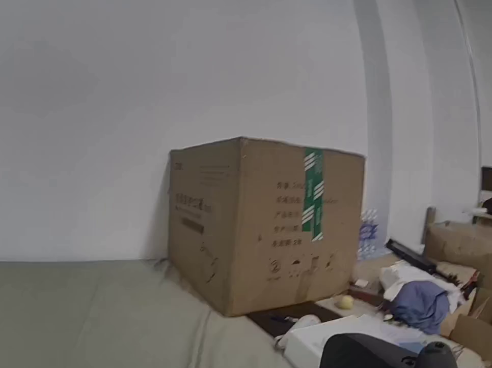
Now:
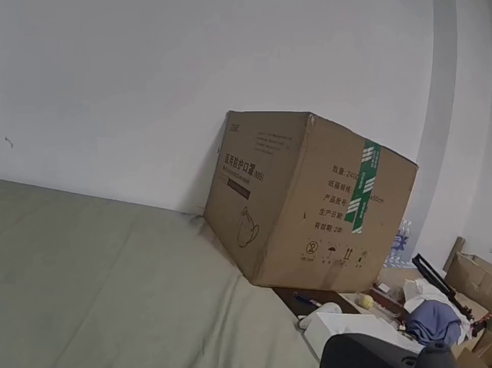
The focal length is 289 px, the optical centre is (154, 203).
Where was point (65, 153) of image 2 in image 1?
[20, 223]
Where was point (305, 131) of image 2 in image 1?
[241, 156]
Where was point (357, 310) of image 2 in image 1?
[337, 314]
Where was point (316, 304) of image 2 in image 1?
[292, 320]
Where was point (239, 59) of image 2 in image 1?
[171, 98]
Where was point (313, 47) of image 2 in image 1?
[241, 69]
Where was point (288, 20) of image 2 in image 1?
[211, 49]
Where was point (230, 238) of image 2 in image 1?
[196, 275]
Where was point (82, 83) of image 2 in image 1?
[24, 151]
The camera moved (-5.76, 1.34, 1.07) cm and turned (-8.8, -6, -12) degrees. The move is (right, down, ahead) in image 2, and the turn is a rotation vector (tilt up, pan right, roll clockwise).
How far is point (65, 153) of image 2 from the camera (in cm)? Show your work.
Match in image 1: (20, 223)
Lens distortion: too large to triangulate
Depth by eye ≈ 120.3 cm
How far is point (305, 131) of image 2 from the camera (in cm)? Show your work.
Match in image 1: (241, 156)
Lens distortion: too large to triangulate
Depth by eye ≈ 65.7 cm
